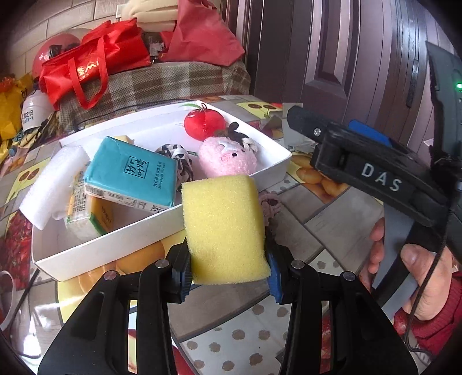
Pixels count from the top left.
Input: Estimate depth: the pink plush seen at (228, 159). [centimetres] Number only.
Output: 18.5
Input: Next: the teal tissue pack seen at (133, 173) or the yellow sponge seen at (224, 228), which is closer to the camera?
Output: yellow sponge
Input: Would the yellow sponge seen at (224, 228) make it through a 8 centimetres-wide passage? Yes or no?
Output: Yes
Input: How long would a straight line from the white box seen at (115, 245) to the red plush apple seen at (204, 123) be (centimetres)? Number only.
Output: 20.7
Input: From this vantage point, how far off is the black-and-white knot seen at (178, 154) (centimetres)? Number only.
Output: 18.2
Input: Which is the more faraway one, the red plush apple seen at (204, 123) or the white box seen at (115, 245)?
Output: red plush apple
